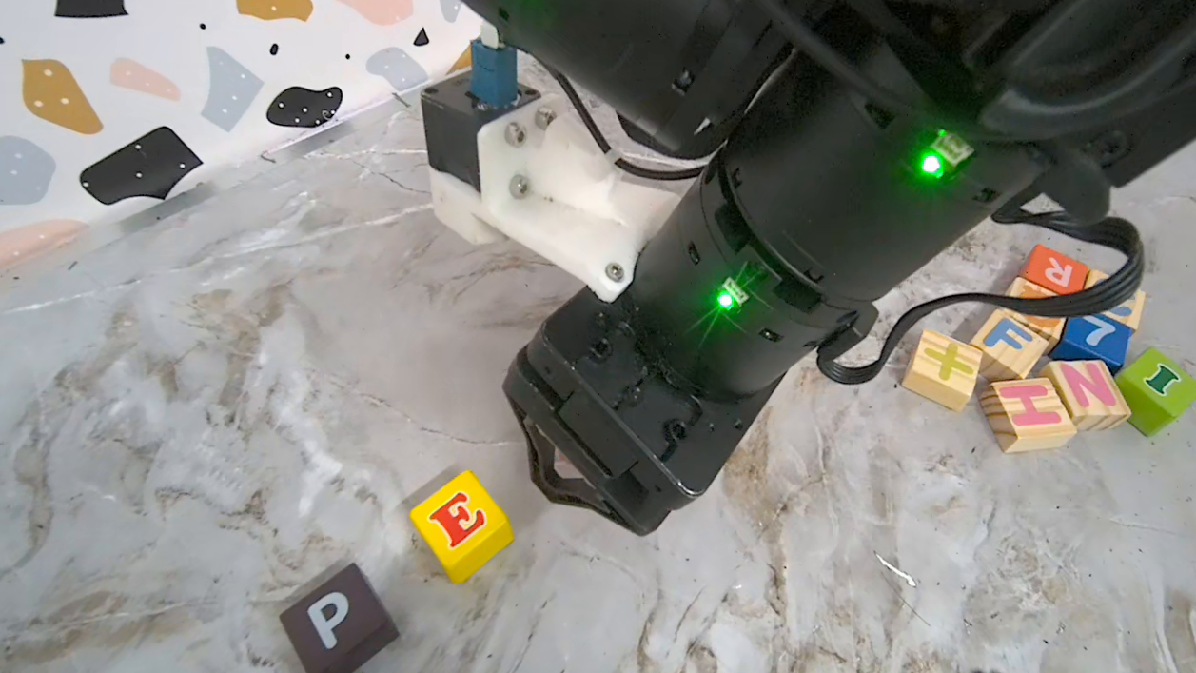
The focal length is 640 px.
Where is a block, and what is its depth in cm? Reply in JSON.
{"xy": [1161, 390], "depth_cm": 30.7}
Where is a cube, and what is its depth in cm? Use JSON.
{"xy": [1021, 406], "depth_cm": 30.4}
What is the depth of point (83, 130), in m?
0.348
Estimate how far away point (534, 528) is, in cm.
27.2
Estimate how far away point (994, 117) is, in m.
0.100
